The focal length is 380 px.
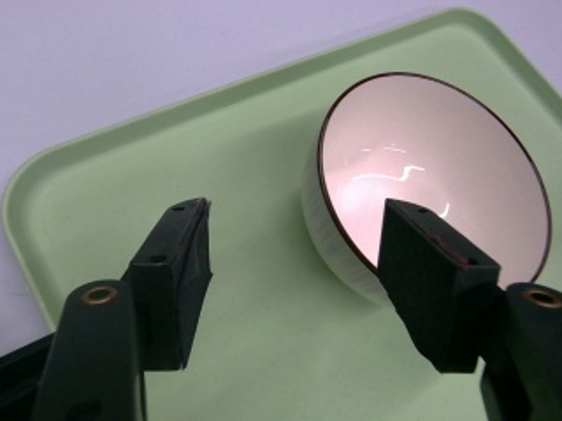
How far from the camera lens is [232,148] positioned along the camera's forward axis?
0.725 ft

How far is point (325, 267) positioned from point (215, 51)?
0.16 m

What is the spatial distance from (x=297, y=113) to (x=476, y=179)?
0.11 meters

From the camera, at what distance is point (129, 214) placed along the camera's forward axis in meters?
0.19

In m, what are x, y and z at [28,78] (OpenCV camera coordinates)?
(-0.140, -0.074, 0.201)

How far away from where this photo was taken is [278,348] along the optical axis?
186 mm

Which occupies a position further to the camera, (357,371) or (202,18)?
(202,18)

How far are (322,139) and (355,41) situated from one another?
147 millimetres

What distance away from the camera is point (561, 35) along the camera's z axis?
36.4 centimetres

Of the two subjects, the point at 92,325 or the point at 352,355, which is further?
the point at 352,355

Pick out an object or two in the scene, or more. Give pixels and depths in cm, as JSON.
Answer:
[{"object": "bowl", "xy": [439, 172], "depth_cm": 21.8}, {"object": "tray", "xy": [148, 165], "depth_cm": 20.2}]

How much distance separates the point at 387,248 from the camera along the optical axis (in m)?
0.10

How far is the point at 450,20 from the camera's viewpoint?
1.036 feet

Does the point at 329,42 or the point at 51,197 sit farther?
the point at 329,42

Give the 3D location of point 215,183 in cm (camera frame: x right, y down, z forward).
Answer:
(-3.7, -1.5, 20.9)

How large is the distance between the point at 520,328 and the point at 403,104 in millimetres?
158

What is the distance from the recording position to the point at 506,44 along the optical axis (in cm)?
31.4

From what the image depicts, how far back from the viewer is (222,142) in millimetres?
220
